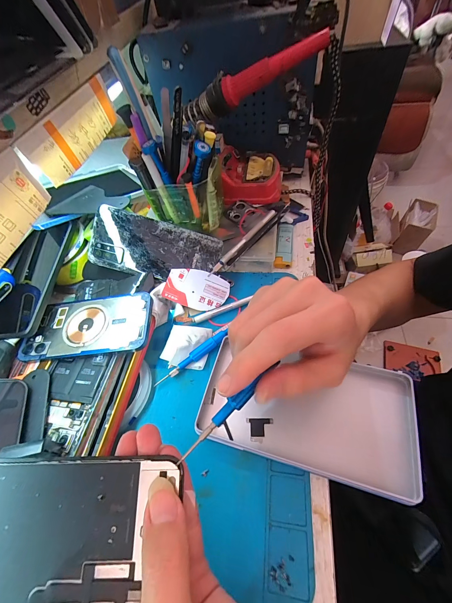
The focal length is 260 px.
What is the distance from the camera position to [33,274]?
36.0 cm

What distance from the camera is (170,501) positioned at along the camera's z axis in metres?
0.140

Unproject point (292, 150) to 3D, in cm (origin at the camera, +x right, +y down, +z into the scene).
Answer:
(10.6, -24.1, 41.2)

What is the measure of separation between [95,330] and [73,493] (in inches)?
6.43

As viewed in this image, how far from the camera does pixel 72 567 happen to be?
137 mm

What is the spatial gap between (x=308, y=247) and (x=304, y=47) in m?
0.209

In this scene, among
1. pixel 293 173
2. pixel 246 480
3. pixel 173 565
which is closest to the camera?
pixel 173 565

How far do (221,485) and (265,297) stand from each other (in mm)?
160

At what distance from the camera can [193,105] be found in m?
0.317

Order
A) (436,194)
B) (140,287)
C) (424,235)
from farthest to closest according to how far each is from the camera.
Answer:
(436,194) → (424,235) → (140,287)

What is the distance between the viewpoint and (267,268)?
1.126 feet

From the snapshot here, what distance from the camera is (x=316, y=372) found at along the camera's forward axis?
0.556 feet

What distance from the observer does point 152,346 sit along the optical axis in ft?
0.974

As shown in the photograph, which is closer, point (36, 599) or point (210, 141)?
point (36, 599)

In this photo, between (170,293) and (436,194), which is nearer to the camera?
(170,293)

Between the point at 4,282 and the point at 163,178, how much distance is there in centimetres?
21.3

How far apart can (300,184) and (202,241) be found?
256mm

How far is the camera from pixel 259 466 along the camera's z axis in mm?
219

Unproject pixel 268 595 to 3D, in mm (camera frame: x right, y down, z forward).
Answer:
(29, 199, 175)

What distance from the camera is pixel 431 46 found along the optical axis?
1.507 meters

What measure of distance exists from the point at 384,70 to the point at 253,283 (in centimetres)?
52.0

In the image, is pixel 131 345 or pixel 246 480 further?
pixel 131 345

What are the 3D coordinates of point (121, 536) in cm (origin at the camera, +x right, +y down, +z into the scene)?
(-5.7, 12.8, 14.1)
